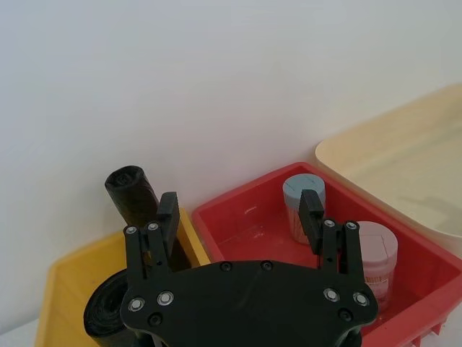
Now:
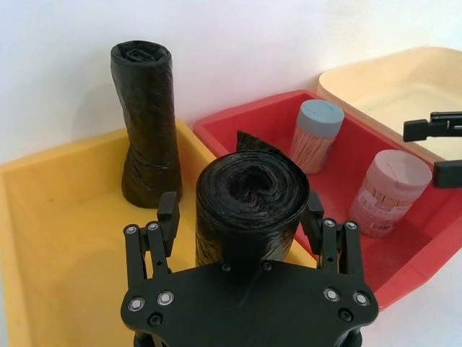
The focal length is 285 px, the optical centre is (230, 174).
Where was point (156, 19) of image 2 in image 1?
[144, 145]
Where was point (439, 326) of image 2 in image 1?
out of view
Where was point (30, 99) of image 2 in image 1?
[70, 215]
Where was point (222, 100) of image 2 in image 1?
[219, 187]
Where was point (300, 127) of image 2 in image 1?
[288, 206]
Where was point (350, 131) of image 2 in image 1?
[338, 201]
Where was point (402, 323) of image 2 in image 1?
out of view
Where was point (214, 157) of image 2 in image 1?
[201, 241]
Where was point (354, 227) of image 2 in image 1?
on the gripper
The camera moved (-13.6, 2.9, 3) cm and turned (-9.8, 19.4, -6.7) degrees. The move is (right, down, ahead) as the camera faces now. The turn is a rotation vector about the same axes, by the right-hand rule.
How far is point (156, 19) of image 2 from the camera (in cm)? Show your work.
Same point in image 1: (144, 145)
Lens distortion: small
With the camera's turn undone = (144, 145) rotated by (9.8, -19.4, 6.7) degrees = (23, 65)
Disparity in x = 23 - 156 = -133 px
Pixels from centre = 23 - 230 = -207 px
Depth = (focal length * move right - pixels from centre * move ahead) / disparity = (285 * (-13.6) - (-207) * 3) / (-133) = (-3876 - (-621)) / (-133) = -3255 / (-133) = 24.5 cm
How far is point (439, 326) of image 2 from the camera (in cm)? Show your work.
Same point in image 1: out of view, so can't triangulate
Depth by eye: about 25.8 cm
